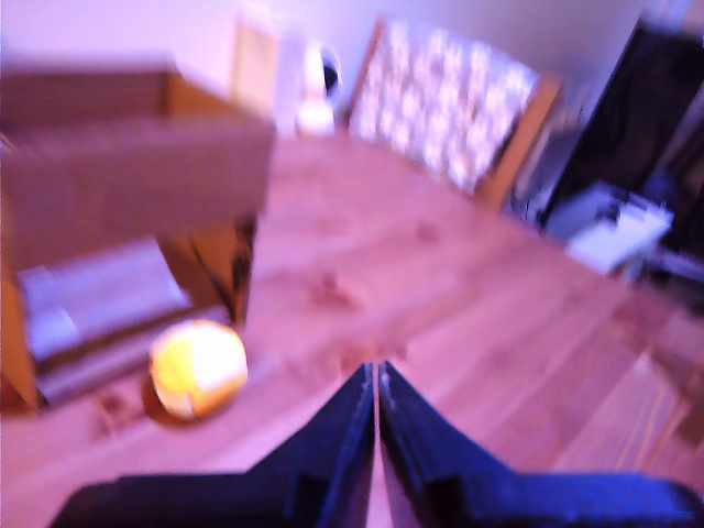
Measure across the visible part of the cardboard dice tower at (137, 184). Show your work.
True size ≈ 20.4 cm
Opposite edges: (137, 68), (137, 366)
Size in the image = 366 − 68 = 298 px
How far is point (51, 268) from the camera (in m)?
0.252
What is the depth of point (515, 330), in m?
0.480
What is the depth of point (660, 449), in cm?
39.2
